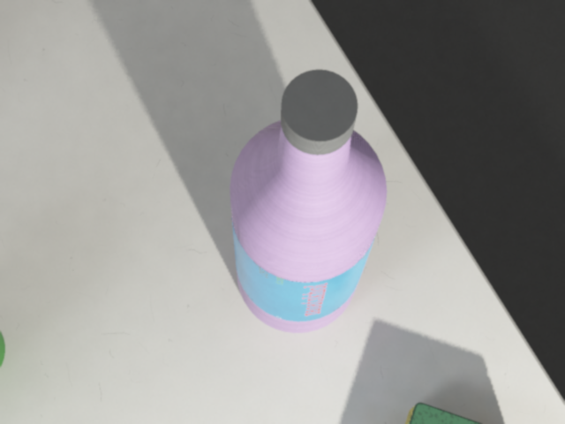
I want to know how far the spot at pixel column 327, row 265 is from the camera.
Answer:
57.2 centimeters.
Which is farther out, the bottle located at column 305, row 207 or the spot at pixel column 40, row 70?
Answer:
The spot at pixel column 40, row 70.
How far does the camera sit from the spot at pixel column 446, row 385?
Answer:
74.0 centimeters.
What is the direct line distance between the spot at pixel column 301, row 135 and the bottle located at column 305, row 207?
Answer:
7.5 centimeters.
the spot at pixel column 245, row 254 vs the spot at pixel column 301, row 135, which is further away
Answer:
The spot at pixel column 245, row 254.
